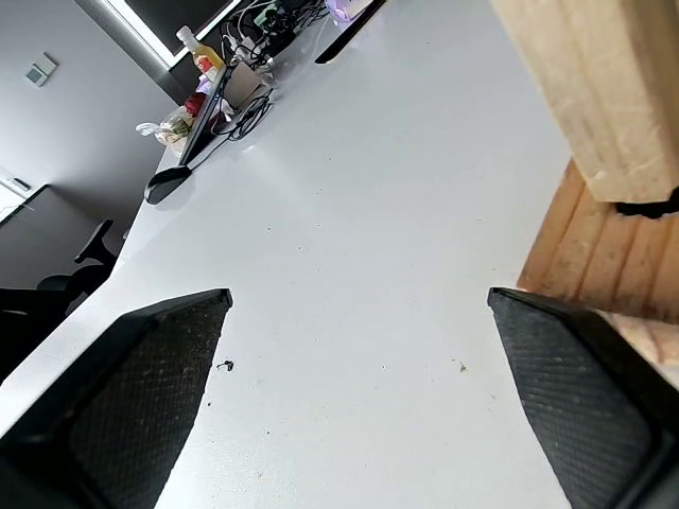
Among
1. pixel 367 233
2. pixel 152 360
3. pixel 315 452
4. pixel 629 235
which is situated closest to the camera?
pixel 152 360

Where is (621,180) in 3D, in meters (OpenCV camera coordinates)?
(0.077, -0.027, 0.091)

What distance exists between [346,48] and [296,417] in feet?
1.961

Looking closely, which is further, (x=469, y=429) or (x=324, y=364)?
(x=324, y=364)

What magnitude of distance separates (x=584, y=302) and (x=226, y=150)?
65.5 centimetres

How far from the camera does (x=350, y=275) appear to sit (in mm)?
191

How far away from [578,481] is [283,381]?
0.434ft

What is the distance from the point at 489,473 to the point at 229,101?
88.3 centimetres

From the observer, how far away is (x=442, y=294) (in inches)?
5.72

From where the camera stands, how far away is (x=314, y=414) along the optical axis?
14.5 centimetres

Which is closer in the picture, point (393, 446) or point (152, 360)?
point (152, 360)

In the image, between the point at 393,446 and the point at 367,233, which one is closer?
the point at 393,446

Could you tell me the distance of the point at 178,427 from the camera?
0.238 feet

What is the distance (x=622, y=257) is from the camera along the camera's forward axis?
3.66 inches

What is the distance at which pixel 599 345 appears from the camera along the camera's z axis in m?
0.058

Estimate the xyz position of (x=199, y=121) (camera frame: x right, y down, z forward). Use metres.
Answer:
(-0.343, -0.353, 0.739)

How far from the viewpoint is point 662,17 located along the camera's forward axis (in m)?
0.062

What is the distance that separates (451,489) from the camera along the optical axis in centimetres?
9.9

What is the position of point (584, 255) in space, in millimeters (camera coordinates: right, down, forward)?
(73, -6, 100)

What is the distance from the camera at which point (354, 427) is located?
0.130m

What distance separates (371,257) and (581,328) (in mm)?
134

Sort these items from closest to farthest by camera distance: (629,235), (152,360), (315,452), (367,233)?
(152,360) → (629,235) → (315,452) → (367,233)
